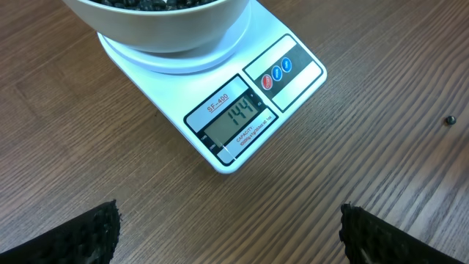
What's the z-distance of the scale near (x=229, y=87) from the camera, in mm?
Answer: Approximately 214 mm.
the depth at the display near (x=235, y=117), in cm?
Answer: 20.9 cm from the camera.
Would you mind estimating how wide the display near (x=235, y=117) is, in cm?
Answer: That'd be about 1.9 cm.
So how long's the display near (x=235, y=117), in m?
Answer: 0.050 m.
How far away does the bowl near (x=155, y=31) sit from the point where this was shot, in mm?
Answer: Roughly 145 mm from the viewpoint.
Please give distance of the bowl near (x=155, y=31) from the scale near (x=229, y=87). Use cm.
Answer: 8.4 cm or so.
